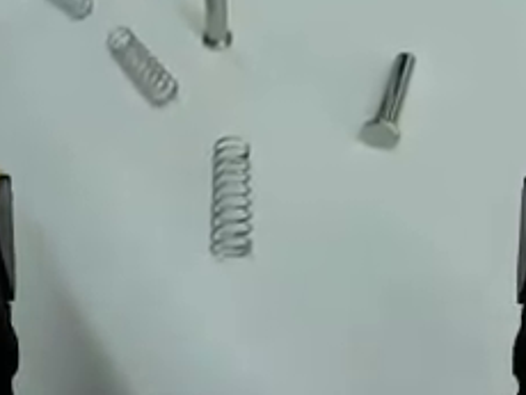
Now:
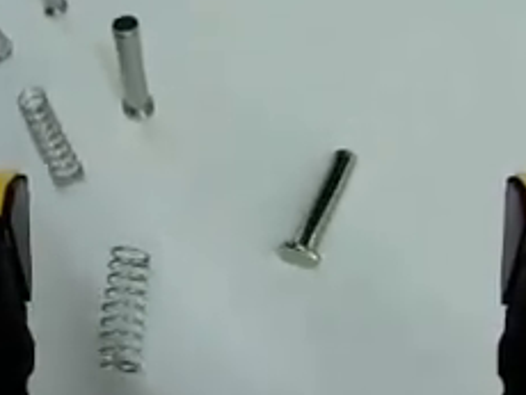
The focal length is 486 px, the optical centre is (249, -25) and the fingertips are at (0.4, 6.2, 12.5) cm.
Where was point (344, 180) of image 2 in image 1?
[408, 73]
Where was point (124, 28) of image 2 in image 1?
out of view
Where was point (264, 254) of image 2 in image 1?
[348, 136]
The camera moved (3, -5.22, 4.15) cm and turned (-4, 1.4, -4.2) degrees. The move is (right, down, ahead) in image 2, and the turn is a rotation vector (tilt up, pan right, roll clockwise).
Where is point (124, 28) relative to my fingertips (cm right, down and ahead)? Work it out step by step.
Match in image 1: out of view, so can't triangulate
Estimated depth ≈ 19.9 cm
Right of the camera ≈ -5.3 cm
Down from the camera ≈ 2.3 cm
Offset = (right, down, depth) − fingertips = (-5.3, 2.3, 19.9) − (0.4, 6.2, 12.5) = (-5.7, -3.9, 7.4) cm
Would closing now pinch that exact spot? no
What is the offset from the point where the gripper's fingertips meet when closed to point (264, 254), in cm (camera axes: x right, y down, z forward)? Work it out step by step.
Match in image 1: (348, 136)
Lens distortion: too large to triangulate
Estimated depth ≈ 17.7 cm
Right of the camera ≈ 0.6 cm
Down from the camera ≈ 11.6 cm
Offset = (right, down, depth) − fingertips = (0.6, 11.6, 17.7) − (0.4, 6.2, 12.5) = (0.2, 5.4, 5.2) cm
Would closing now pinch that exact spot? no
